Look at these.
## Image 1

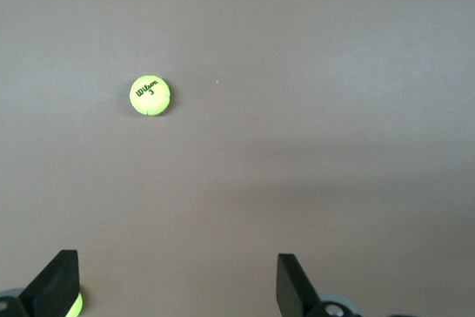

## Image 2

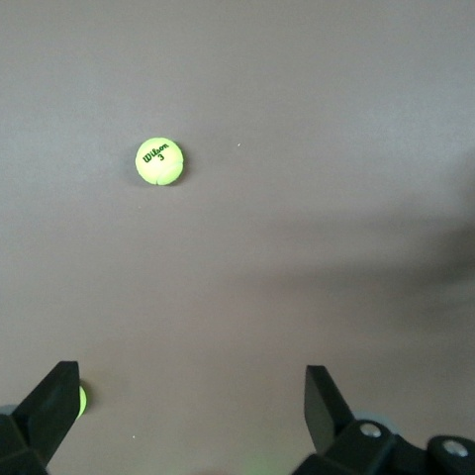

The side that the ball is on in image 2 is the left.
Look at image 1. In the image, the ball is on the left.
